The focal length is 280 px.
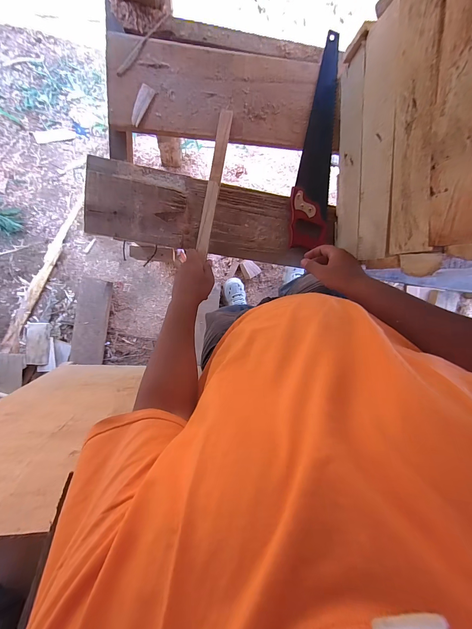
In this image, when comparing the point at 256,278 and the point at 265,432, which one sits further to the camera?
the point at 256,278

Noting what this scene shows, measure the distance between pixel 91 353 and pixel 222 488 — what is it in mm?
1168

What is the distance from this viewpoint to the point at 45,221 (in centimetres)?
129.3

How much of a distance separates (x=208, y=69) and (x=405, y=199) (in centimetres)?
48.6

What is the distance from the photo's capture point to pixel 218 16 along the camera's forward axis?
185.3 cm

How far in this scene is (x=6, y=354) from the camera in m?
1.165

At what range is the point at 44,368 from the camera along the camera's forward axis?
122.1 cm

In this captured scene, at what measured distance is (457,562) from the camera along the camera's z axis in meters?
0.124

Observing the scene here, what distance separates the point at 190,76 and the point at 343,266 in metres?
0.513

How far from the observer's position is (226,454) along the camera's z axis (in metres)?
0.211

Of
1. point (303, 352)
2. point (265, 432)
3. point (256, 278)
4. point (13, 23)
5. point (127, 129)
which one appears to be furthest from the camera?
point (13, 23)

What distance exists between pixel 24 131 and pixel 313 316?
181.7 cm

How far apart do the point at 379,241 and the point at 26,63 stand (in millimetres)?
2078

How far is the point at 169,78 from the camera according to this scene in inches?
22.41

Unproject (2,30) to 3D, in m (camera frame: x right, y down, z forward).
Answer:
(-1.273, -1.552, 1.492)

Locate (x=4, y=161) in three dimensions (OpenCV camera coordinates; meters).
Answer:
(-1.097, -0.728, 1.299)

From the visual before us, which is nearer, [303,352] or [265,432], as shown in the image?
[265,432]

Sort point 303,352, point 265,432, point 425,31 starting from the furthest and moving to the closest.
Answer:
point 425,31, point 303,352, point 265,432

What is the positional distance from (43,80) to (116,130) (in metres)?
1.476

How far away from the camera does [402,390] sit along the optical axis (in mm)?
200

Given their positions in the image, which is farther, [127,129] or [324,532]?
[127,129]

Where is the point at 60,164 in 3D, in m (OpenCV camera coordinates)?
(-0.912, -0.778, 1.419)

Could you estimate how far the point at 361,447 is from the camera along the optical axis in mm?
174
